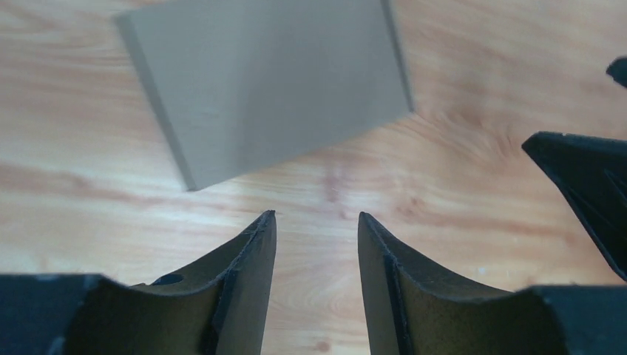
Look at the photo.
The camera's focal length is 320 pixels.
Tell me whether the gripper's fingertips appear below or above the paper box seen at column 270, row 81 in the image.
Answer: In the image, the gripper's fingertips are below the paper box seen at column 270, row 81.
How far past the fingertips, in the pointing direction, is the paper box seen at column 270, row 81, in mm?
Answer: Approximately 159 mm.
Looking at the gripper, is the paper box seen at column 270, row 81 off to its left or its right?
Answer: Going by the photo, left.
